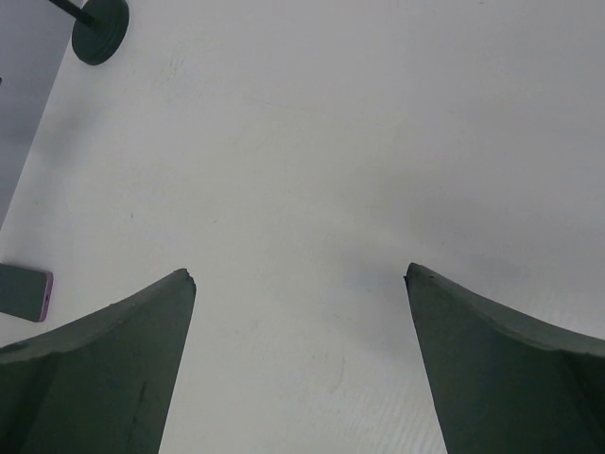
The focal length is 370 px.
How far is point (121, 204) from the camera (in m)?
0.477
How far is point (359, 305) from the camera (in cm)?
31.8
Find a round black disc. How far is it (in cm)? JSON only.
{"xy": [95, 43], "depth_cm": 54.9}
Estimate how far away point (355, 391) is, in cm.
30.7
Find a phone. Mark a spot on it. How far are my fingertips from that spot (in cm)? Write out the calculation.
Where the fingertips would meet: at (300, 275), depth ≈ 14.9 cm
Phone: at (25, 288), depth ≈ 53.5 cm
Forward = object depth − fingertip depth = 53.5 − 14.9 = 38.6 cm
Right of the fingertips ≈ -40.6 cm
Down from the fingertips ≈ 6.4 cm
Straight-line distance = √(forward² + right² + down²) = √(38.6² + (-40.6)² + 6.4²) = 56.4 cm
